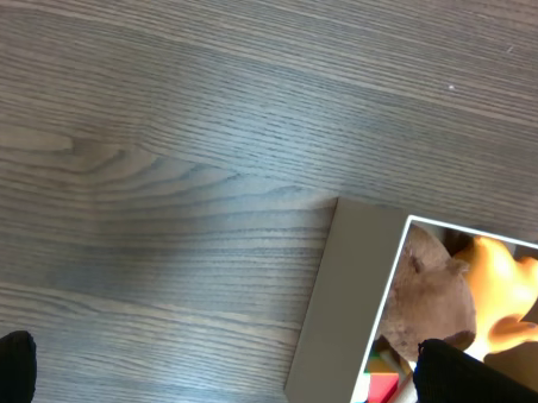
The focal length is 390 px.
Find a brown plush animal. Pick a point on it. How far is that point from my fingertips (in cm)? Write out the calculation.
Where the fingertips would meet: pixel (225, 352), depth ≈ 9.5 cm
Brown plush animal: pixel (430, 310), depth ≈ 23.8 cm
Ahead = object depth - fingertip depth = 23.8 - 9.5 = 14.3 cm
Right of the fingertips ≈ 12.6 cm
Down from the fingertips ≈ 2.5 cm
Straight-line distance = √(ahead² + right² + down²) = √(14.3² + 12.6² + 2.5²) = 19.2 cm
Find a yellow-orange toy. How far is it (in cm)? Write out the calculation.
Position in the image: (506, 281)
Edge pixels: (501, 242), (512, 346)
Size in the image = √((512 - 501)² + (346 - 242)²) = 105 px
Physical size ≈ 7.8 cm
Distance from the camera = focal length × physical size / size in the image = 390 × 7.8 / 105 = 29.0 cm
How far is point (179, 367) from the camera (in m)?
0.336
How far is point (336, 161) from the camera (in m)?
0.327
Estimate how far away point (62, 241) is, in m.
0.307
